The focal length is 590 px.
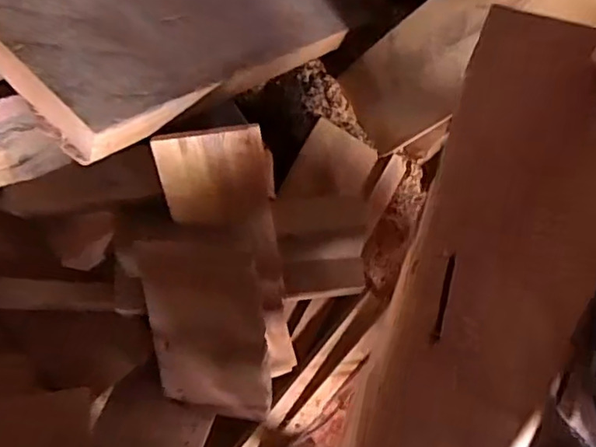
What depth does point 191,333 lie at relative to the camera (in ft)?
3.427

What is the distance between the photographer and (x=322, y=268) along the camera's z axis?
43.70 inches

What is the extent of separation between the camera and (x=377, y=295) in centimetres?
122.3

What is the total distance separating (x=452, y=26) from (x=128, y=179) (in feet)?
2.043

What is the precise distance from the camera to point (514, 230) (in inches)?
17.73

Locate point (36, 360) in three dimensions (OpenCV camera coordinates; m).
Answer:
(-0.469, 0.245, 1.134)

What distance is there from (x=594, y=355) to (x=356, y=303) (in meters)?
0.825

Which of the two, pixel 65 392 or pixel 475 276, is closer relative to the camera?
pixel 475 276

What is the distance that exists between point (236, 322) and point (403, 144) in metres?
0.500

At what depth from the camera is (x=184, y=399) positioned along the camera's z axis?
117.4 centimetres

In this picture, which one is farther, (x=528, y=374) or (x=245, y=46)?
(x=245, y=46)

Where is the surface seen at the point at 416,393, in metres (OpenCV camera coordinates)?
(0.098, 0.138, 0.479)

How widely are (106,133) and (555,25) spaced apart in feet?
1.918

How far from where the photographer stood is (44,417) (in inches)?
42.13

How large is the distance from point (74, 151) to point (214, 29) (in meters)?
0.335

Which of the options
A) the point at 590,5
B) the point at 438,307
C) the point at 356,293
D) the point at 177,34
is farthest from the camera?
the point at 356,293

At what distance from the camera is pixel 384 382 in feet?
1.645

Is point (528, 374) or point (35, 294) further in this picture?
point (35, 294)

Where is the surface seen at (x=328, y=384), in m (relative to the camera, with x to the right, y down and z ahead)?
(0.063, 0.316, 1.179)

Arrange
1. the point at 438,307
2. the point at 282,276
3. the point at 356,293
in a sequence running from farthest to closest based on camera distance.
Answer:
the point at 356,293
the point at 282,276
the point at 438,307

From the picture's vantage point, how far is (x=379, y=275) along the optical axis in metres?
1.266

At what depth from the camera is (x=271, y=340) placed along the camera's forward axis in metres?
1.164

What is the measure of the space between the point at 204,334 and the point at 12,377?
0.345m
